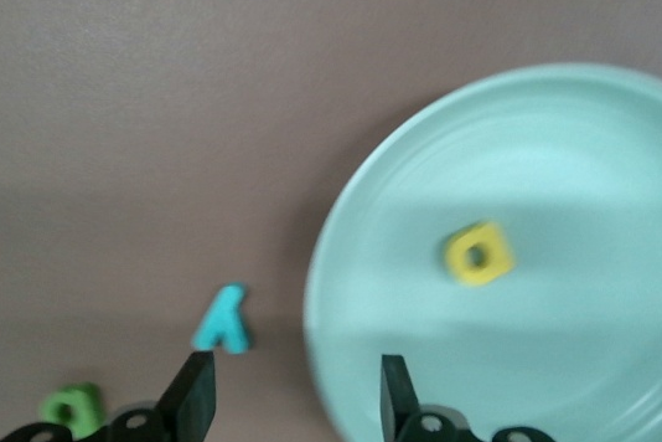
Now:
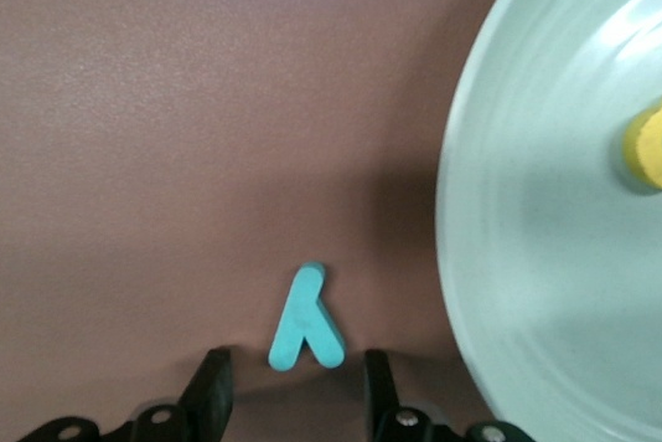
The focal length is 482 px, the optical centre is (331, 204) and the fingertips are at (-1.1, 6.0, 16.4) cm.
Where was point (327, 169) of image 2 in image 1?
[258, 215]
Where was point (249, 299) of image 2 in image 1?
[186, 299]
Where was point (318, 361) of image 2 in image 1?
[226, 348]
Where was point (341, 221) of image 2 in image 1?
[260, 259]
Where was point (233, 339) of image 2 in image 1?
[168, 323]
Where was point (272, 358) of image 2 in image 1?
[194, 341]
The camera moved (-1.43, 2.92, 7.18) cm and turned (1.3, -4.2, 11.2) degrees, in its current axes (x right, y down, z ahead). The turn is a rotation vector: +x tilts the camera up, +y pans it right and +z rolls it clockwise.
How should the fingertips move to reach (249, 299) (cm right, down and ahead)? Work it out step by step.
In image 1: (186, 299)
Lens distortion: small
With the camera's turn undone = (186, 299) rotated by (-1.3, 4.2, -11.2) degrees = (245, 331)
Disparity in y = 331 - 299 = 32 px
Pixels from centre = 331 - 204 = 127 px
Depth = (focal length · move down - pixels from centre · move ahead) / disparity = (482 · 2.92 - 127 · 7.18) / 32 = (1407.44 - 911.86) / 32 = 495.58 / 32 = 15.5 cm
Right of the camera = (x - centre x) · depth / focal length = (249 - 331) · 15.5 / 482 = -2.6 cm
Down from the camera = (y - centre y) · depth / focal length = (299 - 204) · 15.5 / 482 = 3.1 cm
From the fingertips = (right, down, depth) - fingertips = (-2.6, 3.1, 15.5) - (-1.1, 6.0, 16.4) = (-1.5, -2.9, -0.9) cm
Would closing now pinch that exact spot? no
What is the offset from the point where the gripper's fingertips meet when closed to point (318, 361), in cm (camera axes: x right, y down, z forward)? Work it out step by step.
In image 1: (226, 348)
Lens distortion: small
With the camera's turn undone = (226, 348) rotated by (-1.3, 4.2, -11.2) degrees = (292, 372)
Disparity in x = 292 - 318 = -26 px
Pixels from centre = 292 - 331 = -39 px
Depth = (focal length · move right - pixels from centre · move ahead) / disparity = (482 · (-1.43) - (-39) · 7.18) / (-26) = (-689.26 - (-280.02)) / (-26) = -409.24 / (-26) = 15.7 cm
Right of the camera = (x - centre x) · depth / focal length = (318 - 331) · 15.7 / 482 = -0.4 cm
Down from the camera = (y - centre y) · depth / focal length = (361 - 204) · 15.7 / 482 = 5.1 cm
From the fingertips = (right, down, depth) - fingertips = (-0.4, 5.1, 15.7) - (-1.1, 6.0, 16.4) = (0.7, -0.9, -0.7) cm
Would closing now pinch that exact spot? yes
